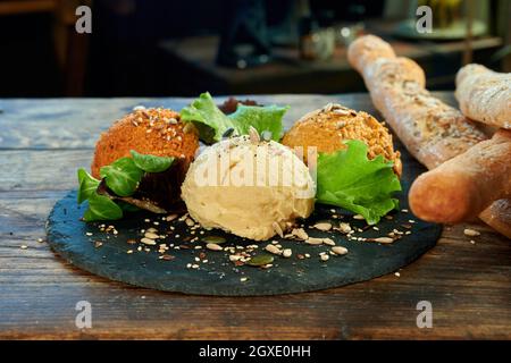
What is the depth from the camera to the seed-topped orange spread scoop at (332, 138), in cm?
54.2
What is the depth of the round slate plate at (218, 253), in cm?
46.3
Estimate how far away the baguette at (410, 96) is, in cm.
70.4
